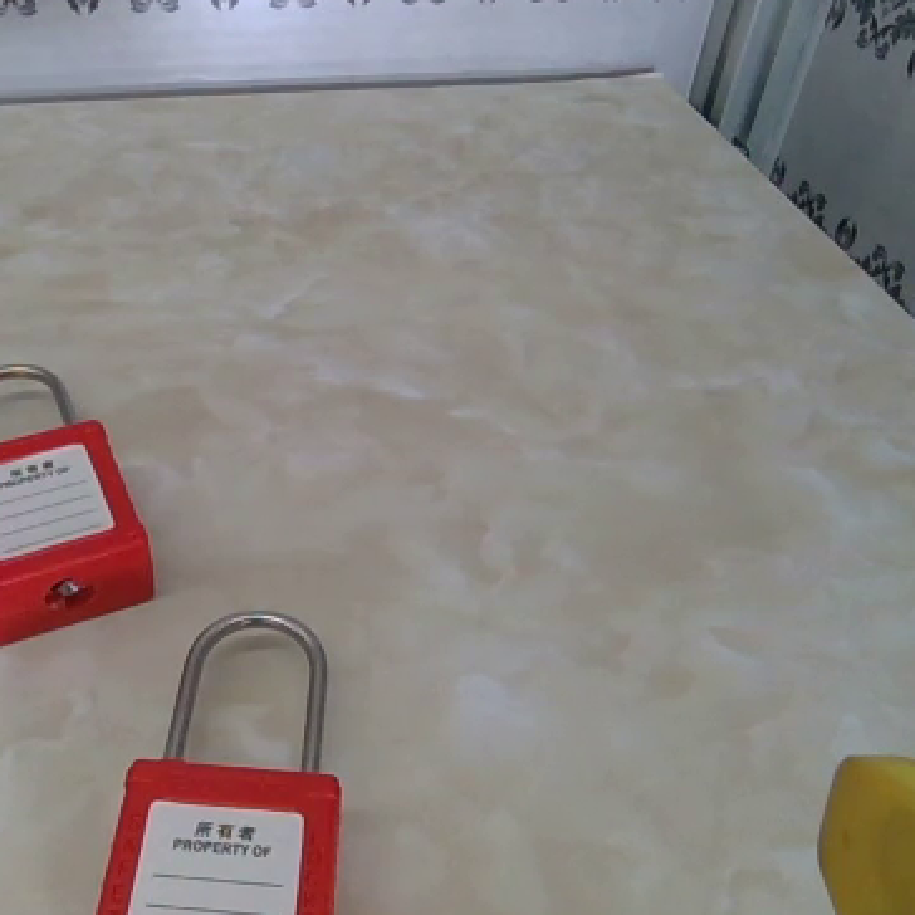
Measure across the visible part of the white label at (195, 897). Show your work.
Physical span: about 2.7 cm
Opposite edges: (133, 892), (296, 907)
Apparent span = sqrt((296 - 133)^2 + (907 - 892)^2) = 164 px
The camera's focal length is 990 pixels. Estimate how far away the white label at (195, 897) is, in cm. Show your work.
Depth = focal length * physical span / apparent span = 990 * 2.7 / 164 = 16.3 cm
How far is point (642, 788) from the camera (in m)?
0.20
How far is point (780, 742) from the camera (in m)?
0.21
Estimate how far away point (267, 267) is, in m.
0.34
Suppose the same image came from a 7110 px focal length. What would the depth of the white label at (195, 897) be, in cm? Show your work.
Depth = focal length * physical span / apparent span = 7110 * 2.7 / 164 = 117.1 cm
